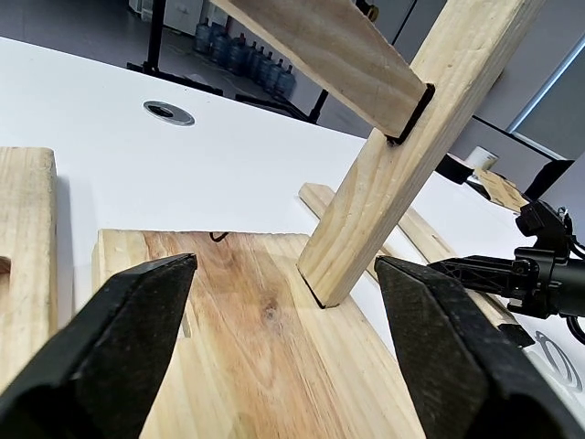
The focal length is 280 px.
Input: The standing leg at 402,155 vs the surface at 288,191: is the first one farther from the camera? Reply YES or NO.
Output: NO
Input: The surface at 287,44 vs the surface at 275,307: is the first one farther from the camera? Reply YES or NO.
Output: NO
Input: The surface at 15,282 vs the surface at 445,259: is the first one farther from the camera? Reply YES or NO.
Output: NO
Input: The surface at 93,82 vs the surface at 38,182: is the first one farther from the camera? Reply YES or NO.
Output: YES
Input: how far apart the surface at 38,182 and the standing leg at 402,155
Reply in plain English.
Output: That's roughly 20.6 cm.
